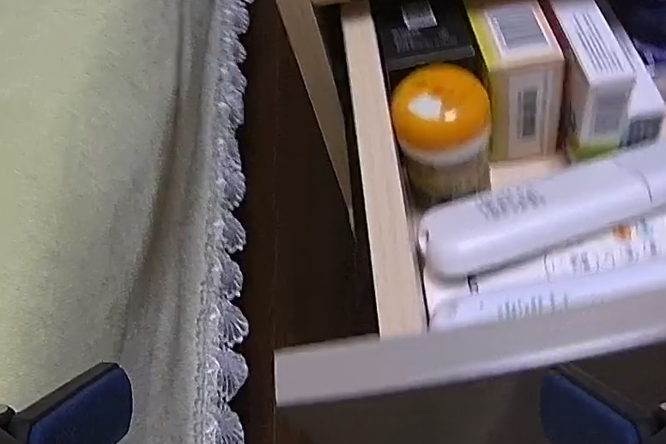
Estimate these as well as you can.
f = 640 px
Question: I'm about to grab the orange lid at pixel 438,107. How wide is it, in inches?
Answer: approximately 1.7 in

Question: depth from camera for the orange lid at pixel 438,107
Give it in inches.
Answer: approximately 10.5 in

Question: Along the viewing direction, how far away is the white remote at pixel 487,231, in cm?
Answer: approximately 27.4 cm

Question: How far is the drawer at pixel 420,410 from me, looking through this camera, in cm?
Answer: approximately 16.1 cm

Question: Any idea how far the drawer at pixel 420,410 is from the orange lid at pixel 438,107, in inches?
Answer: approximately 5.7 in

